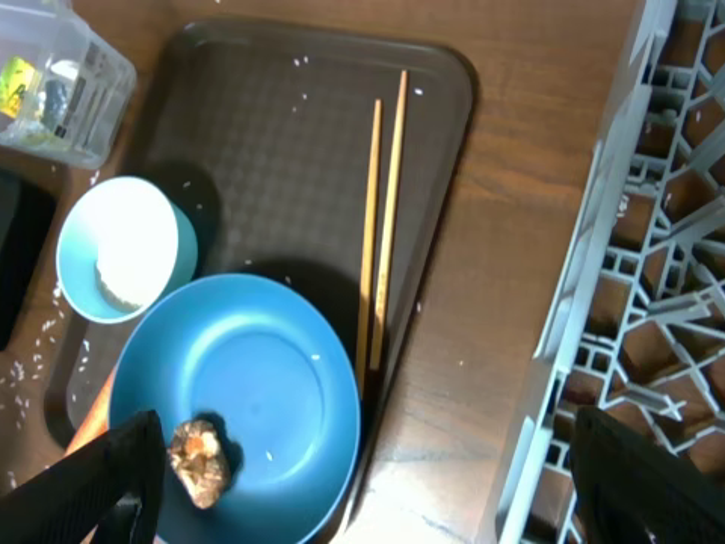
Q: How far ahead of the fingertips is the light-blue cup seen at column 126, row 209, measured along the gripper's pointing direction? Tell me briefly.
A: 337 mm from the fingertips.
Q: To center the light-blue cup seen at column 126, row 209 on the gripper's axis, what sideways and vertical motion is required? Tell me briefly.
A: Move 217 mm to the left and 58 mm down.
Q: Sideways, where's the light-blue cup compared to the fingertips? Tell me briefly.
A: It comes to 217 mm to the left.
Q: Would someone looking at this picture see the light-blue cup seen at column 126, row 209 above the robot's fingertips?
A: Yes.
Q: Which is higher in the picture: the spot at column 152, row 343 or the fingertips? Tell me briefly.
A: In the picture, the spot at column 152, row 343 appears higher than the fingertips.
